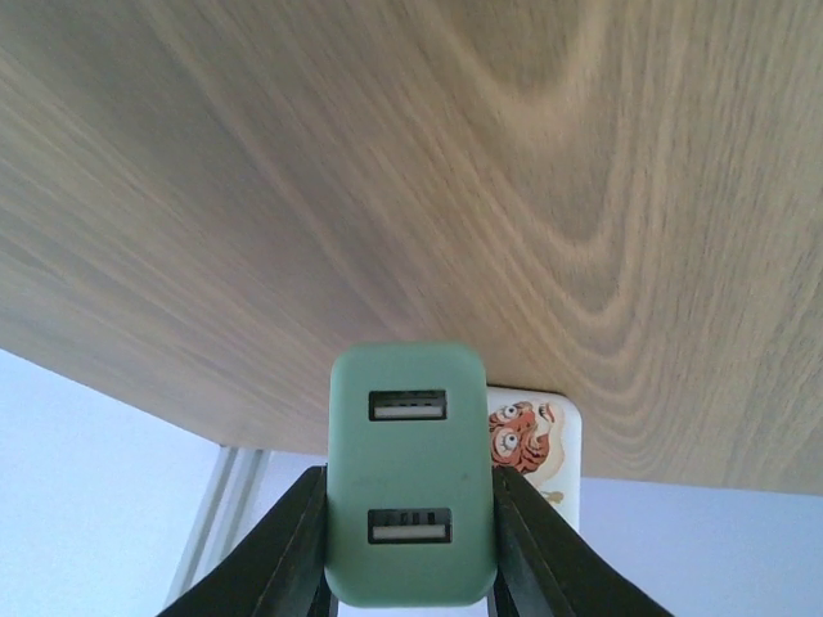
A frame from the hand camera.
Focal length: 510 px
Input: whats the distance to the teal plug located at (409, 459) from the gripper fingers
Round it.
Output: Approx. 2cm
